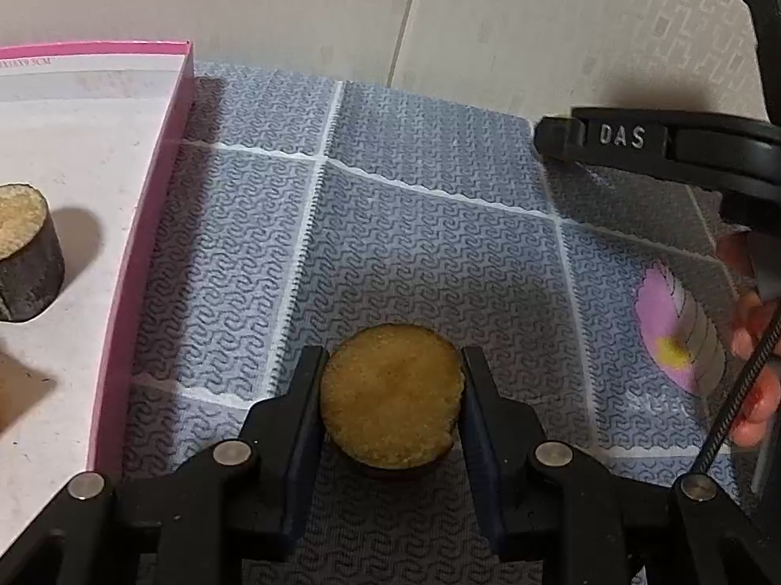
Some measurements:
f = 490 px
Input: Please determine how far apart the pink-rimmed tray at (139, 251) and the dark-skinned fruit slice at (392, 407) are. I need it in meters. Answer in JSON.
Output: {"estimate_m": 0.085}
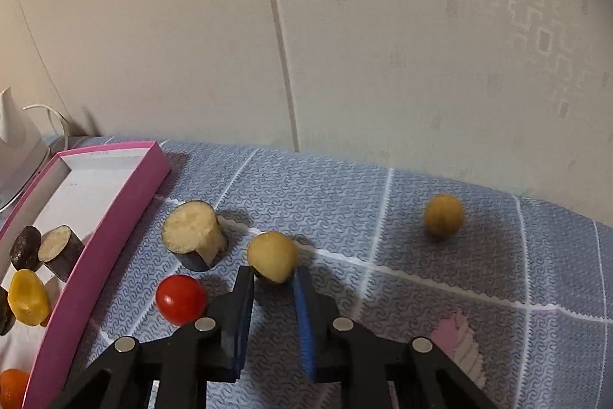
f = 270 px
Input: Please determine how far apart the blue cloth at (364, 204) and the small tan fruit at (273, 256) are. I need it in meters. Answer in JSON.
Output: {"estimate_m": 0.073}
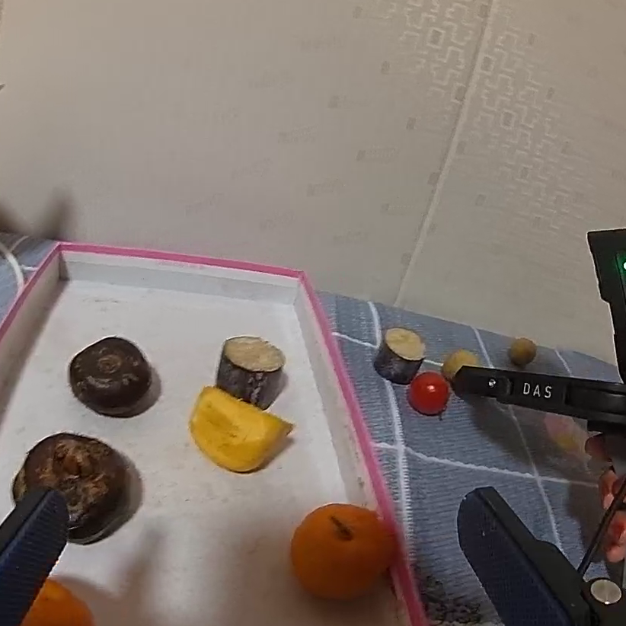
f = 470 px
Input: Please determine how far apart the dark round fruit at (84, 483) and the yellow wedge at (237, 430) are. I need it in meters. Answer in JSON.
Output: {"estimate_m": 0.072}
